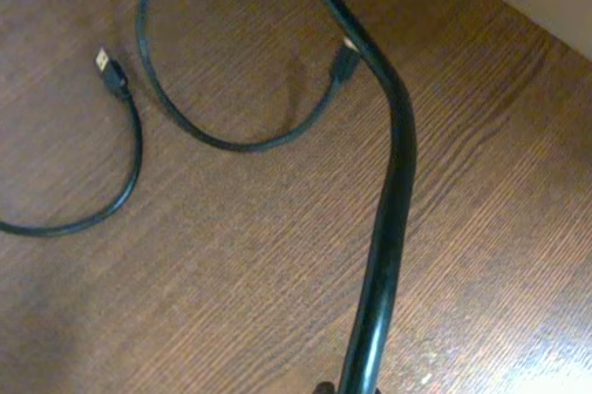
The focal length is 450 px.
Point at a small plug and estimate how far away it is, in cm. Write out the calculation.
Pixel: (114, 78)
Endpoints: (100, 50), (125, 99)
Span in the image = √((125 − 100)² + (99 − 50)²) = 55 px
Actual span ≈ 4.1 cm
Distance = focal length × actual span ÷ span in the image = 450 × 4.1 ÷ 55 = 33.5 cm
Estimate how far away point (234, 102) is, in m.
0.33
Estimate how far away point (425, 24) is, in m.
0.36
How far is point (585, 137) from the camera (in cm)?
33.7
